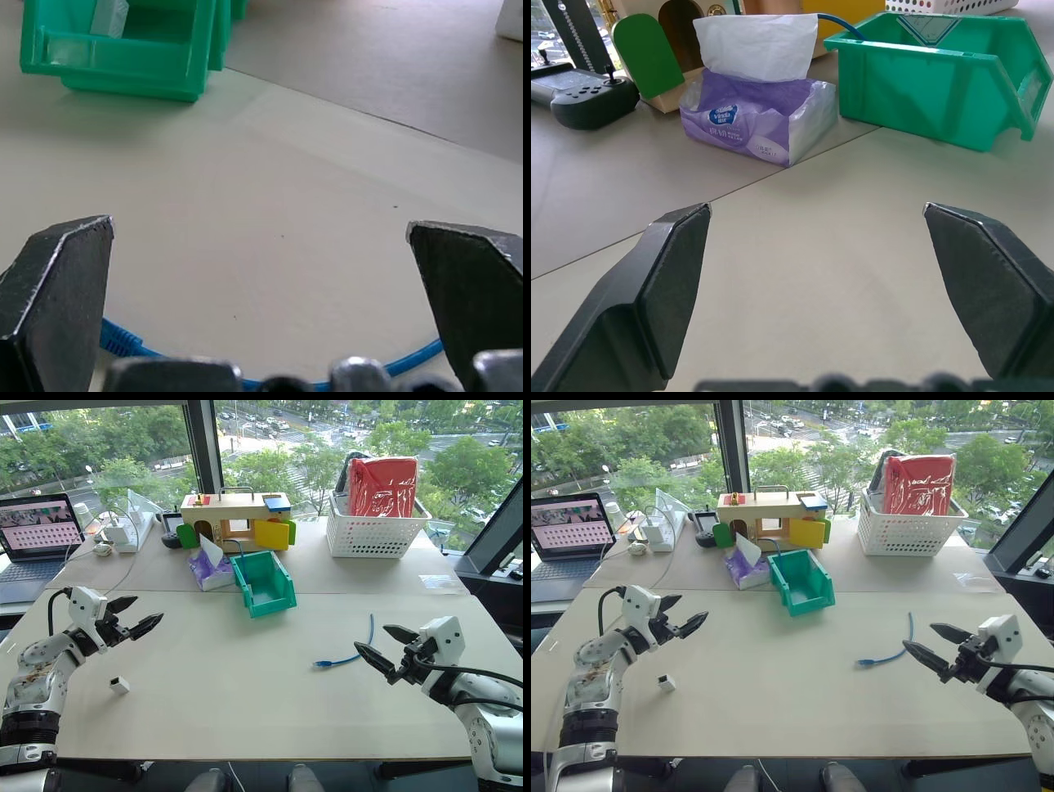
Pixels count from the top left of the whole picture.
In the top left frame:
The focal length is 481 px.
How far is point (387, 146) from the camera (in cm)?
29.8
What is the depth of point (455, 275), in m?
0.085
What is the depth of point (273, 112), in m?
0.324
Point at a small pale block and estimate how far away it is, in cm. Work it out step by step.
Location: (108, 14)
Edge pixels: (94, 10), (125, 17)
Size in pixels = √((125 − 94)² + (17 − 10)²) = 32 px
Actual size ≈ 2.3 cm
Distance = focal length × actual size / size in pixels = 481 × 2.3 / 32 = 34.6 cm
